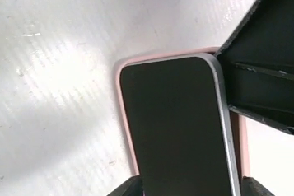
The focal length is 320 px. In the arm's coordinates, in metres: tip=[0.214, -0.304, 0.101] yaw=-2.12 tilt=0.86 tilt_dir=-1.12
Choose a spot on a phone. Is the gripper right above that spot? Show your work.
Phone: pixel (181, 175)
Spot straight below the gripper: (128, 152)
Error right in the picture ≈ 0.018 m
Error up in the picture ≈ -0.009 m
Picture right, in the arm's axes = (cos(yaw), sin(yaw)) = (cos(-2.12), sin(-2.12)) = (-0.522, -0.853)
Picture up, in the arm's axes = (-sin(yaw), cos(yaw)) = (0.853, -0.522)
Move = error right · picture right + error up · picture up = 0.018 · (-0.522, -0.853) + (-0.009) · (0.853, -0.522) = (-0.017, -0.011) m
Target = tip + move = (0.214, -0.304) + (-0.017, -0.011) = (0.197, -0.315) m
Distance to move = √((-0.017)² + (-0.011)²) = 0.02025 m
Lined up (within 0.02 m)? 0.02025 ≥ 0.02, so no
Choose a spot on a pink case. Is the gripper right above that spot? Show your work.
Pink case: pixel (242, 160)
Spot straight below the gripper: (128, 152)
Error right in the picture ≈ 0.040 m
Error up in the picture ≈ 0.003 m
Picture right, in the arm's axes = (cos(yaw), sin(yaw)) = (cos(-2.12), sin(-2.12)) = (-0.522, -0.853)
Picture up, in the arm's axes = (-sin(yaw), cos(yaw)) = (0.853, -0.522)
Move = error right · picture right + error up · picture up = 0.040 · (-0.522, -0.853) + 0.003 · (0.853, -0.522) = (-0.018, -0.036) m
Target = tip + move = (0.214, -0.304) + (-0.018, -0.036) = (0.196, -0.340) m
Distance to move = √((-0.018)² + (-0.036)²) = 0.040 m
Lined up (within 0.02 m)? 0.040 ≥ 0.02, so no
